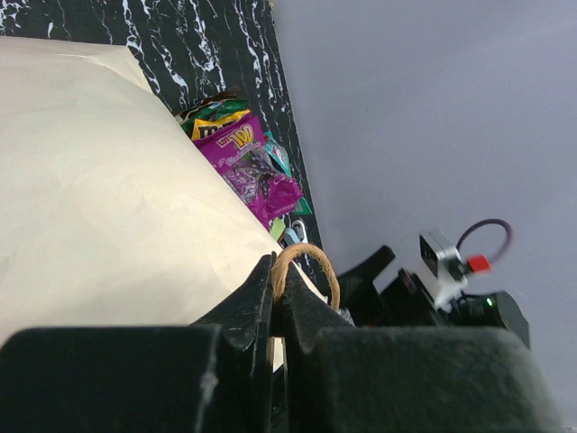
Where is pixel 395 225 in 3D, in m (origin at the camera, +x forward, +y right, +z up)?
(0.798, 0.256, -0.016)

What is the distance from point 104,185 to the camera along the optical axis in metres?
0.159

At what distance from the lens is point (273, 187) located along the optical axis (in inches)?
19.86

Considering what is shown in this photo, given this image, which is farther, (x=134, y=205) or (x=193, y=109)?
(x=193, y=109)

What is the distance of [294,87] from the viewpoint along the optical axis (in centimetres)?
83.0

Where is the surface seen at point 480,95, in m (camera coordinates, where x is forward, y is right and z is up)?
(0.637, 0.360, 0.225)

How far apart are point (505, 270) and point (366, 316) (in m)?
0.439

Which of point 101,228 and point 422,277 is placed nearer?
point 101,228

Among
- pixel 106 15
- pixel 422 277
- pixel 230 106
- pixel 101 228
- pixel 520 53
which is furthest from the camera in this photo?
pixel 520 53

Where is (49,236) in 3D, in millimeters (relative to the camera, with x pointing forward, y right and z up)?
(139, -92, -7)

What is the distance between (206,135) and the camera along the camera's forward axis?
489mm

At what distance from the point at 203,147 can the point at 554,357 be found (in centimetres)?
79.8

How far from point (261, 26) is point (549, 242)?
70.1cm

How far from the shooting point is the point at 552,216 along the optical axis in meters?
0.633

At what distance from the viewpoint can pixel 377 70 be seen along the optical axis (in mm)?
724

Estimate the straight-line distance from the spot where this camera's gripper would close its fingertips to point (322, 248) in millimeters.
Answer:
734

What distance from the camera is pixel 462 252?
0.739 metres

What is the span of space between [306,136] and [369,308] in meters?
0.518

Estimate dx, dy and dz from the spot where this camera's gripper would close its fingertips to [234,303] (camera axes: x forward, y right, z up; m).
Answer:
(-0.058, -0.010, -0.003)

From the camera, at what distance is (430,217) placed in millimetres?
751

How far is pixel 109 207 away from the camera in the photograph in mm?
156

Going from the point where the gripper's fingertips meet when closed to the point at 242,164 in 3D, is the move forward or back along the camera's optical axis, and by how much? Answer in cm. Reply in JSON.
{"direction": "forward", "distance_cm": 31.0}

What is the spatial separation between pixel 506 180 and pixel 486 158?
55mm

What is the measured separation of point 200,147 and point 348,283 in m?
0.252

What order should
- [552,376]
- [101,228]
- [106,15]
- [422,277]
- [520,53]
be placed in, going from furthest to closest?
[552,376], [520,53], [106,15], [422,277], [101,228]

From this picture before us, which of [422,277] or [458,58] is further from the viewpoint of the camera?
[458,58]

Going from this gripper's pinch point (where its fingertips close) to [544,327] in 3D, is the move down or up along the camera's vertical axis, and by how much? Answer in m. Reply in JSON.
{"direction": "down", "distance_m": 0.201}
